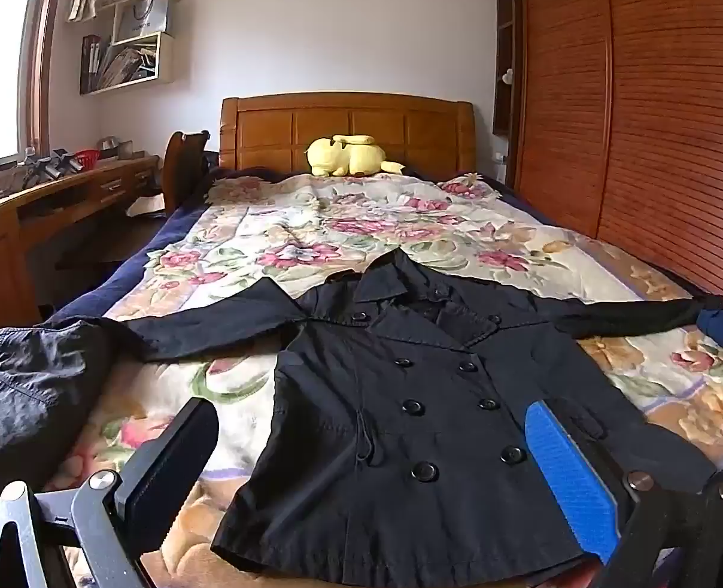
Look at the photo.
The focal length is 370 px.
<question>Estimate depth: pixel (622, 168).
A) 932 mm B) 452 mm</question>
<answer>A)</answer>
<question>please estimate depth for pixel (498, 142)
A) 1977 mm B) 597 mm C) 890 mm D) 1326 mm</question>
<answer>A)</answer>
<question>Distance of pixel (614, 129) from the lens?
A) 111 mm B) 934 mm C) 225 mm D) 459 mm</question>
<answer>B)</answer>
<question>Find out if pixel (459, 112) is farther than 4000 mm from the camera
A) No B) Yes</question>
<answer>A)</answer>
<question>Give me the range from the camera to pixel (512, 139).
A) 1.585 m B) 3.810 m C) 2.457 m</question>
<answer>A)</answer>
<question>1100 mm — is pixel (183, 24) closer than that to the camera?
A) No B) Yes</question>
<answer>A)</answer>
